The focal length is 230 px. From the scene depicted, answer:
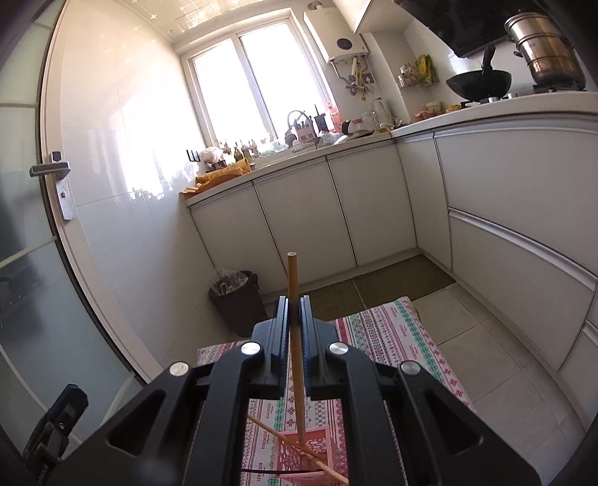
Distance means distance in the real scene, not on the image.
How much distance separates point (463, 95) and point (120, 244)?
4.655ft

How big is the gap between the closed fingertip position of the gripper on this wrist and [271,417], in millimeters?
380

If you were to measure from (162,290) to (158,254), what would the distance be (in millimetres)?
148

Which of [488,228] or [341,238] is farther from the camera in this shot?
[341,238]

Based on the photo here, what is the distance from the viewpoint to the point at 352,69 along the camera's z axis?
1.313 metres

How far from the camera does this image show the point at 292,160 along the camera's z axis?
3.643ft

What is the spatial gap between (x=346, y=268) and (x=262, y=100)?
1.463m

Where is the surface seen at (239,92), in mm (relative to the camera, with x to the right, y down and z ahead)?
(-469, -1307, 1575)

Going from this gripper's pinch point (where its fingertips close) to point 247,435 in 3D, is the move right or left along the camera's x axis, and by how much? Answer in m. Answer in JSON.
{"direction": "left", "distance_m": 0.092}

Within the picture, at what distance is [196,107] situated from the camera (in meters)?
1.587

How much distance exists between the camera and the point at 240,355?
75 millimetres

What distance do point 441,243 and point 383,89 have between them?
48.56 inches

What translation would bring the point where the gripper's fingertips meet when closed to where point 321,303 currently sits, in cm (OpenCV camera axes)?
(14.3, 26.8, 110.4)

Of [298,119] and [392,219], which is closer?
[392,219]

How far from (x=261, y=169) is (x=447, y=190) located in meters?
0.887

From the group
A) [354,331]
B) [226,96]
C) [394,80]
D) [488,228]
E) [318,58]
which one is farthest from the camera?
[226,96]

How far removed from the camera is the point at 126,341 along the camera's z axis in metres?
0.411

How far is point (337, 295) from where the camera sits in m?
1.252

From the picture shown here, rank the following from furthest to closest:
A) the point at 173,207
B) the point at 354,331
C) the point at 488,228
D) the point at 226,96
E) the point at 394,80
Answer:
the point at 226,96 > the point at 394,80 > the point at 173,207 > the point at 488,228 > the point at 354,331

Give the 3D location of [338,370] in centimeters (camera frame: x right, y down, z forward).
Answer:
(1.5, 4.4, 7.3)

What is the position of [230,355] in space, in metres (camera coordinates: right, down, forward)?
(-0.023, 0.039, 0.075)

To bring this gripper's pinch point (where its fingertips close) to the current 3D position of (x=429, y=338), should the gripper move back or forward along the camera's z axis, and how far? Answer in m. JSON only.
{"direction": "forward", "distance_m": 0.284}

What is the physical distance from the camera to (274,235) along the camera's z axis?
1250mm

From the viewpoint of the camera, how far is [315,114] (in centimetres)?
158.1

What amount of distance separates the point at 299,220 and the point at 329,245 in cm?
21.7

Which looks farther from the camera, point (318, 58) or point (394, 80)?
point (318, 58)

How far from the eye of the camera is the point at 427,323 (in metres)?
0.812
